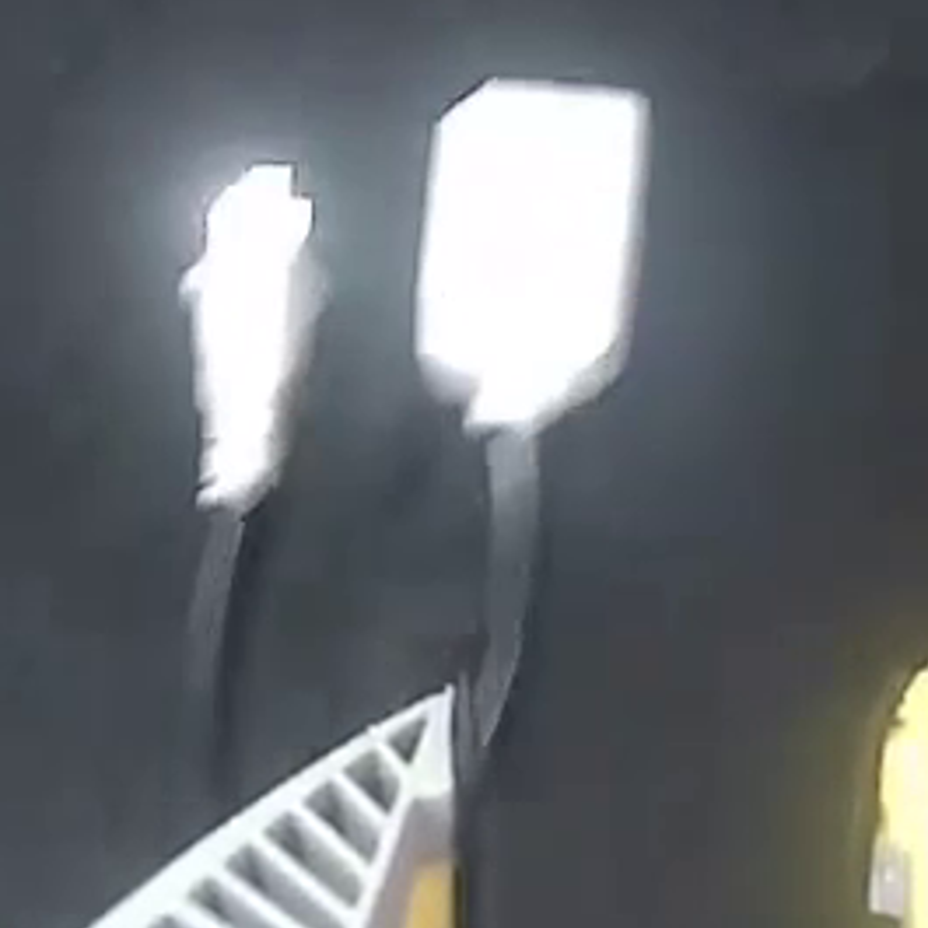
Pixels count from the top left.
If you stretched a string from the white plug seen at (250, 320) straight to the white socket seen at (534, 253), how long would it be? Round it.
Around 5 centimetres
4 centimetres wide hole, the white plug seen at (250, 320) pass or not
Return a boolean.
True
